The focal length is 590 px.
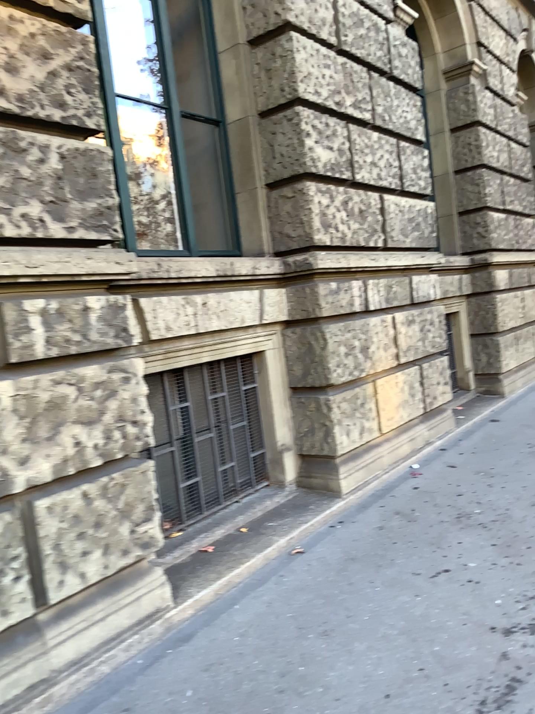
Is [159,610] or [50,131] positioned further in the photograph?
[159,610]

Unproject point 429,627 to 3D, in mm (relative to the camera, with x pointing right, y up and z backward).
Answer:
(739, -1261, -2678)

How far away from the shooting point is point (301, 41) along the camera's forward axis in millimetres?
4254

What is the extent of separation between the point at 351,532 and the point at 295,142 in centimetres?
271

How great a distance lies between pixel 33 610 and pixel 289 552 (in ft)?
5.18

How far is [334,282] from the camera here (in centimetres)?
447

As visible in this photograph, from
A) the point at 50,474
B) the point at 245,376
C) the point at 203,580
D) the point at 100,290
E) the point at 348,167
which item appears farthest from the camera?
the point at 348,167

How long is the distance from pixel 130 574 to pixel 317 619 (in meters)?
0.92

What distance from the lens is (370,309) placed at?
15.5 feet

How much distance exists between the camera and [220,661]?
2.58 meters

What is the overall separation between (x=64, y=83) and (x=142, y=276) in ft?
3.14

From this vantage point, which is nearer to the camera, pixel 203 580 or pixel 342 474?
pixel 203 580

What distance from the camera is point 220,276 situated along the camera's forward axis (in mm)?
3783

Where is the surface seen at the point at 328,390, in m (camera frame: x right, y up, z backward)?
(0.47, -0.31, -4.39)

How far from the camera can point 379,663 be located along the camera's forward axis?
2473 millimetres

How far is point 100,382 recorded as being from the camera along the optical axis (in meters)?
2.70

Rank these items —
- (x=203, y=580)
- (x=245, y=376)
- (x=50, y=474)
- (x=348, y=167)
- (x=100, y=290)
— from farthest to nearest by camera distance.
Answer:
(x=348, y=167), (x=245, y=376), (x=203, y=580), (x=100, y=290), (x=50, y=474)

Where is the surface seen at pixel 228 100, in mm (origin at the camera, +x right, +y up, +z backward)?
(-277, 1824, -4332)

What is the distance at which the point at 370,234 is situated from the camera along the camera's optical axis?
482 centimetres

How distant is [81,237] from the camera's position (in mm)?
2674

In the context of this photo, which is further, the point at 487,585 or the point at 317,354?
the point at 317,354

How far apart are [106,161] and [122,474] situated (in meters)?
1.47

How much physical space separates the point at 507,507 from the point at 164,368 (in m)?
2.41
